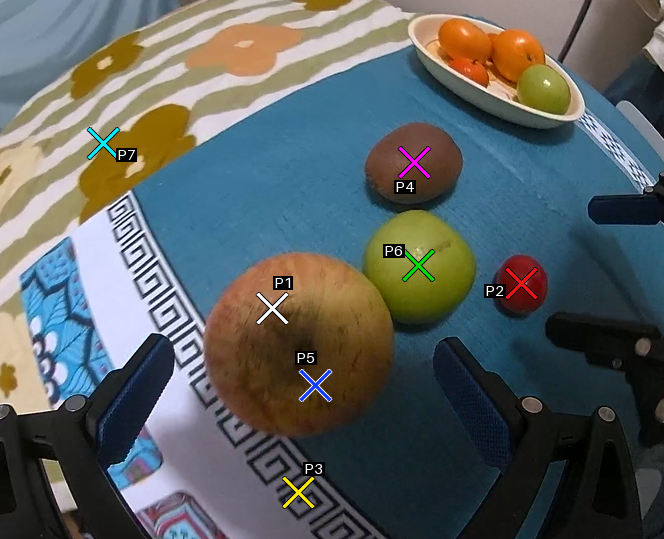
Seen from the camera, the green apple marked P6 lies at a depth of 12.1cm.
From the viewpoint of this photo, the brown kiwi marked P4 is 16.2cm away.
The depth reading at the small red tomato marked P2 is 14.3cm.
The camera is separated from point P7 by 46.1cm.
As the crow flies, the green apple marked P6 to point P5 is 6.1cm.
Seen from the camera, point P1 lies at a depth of 9.6cm.
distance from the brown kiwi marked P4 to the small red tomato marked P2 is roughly 8.8cm
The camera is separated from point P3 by 12.3cm.
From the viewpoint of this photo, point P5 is 9.4cm away.
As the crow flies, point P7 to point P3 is 66.0cm.
